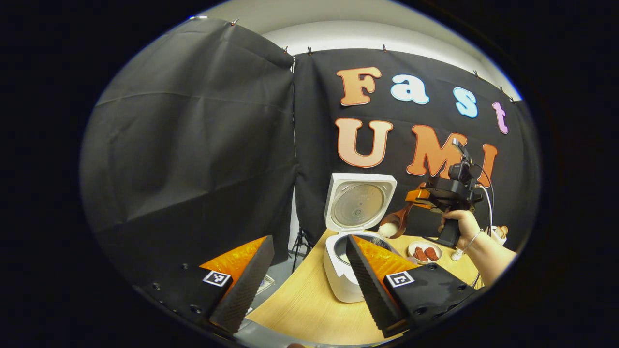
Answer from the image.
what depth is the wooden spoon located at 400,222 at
Roughly 29.8 cm.
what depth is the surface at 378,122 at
Roughly 72.1 cm.
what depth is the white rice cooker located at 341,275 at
Roughly 32.1 cm.
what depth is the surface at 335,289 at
Roughly 34.3 cm.
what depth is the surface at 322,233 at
Roughly 107.8 cm.
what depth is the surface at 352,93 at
Roughly 76.0 cm.
